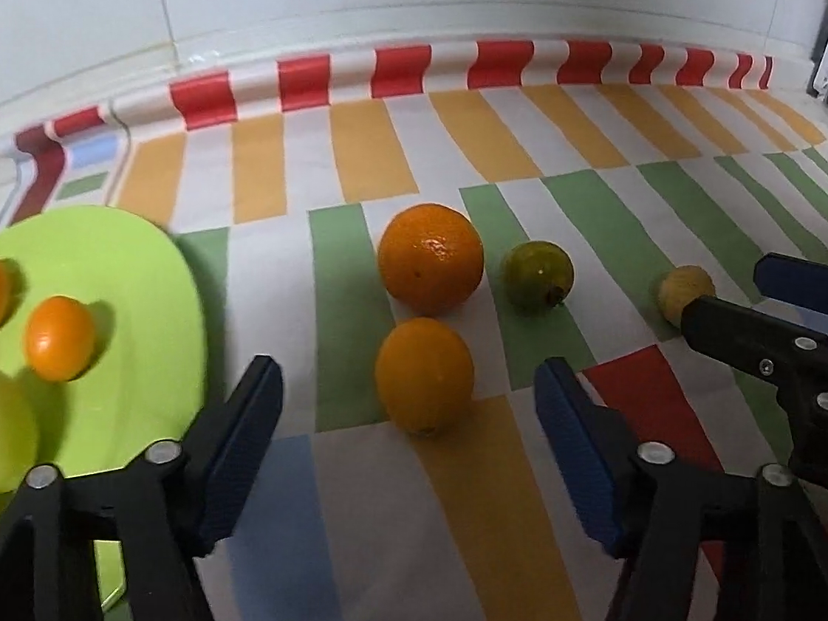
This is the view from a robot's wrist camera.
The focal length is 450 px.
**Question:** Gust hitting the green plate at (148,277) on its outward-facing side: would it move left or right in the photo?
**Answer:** Right

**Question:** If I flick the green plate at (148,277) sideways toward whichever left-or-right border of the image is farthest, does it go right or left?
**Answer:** Right

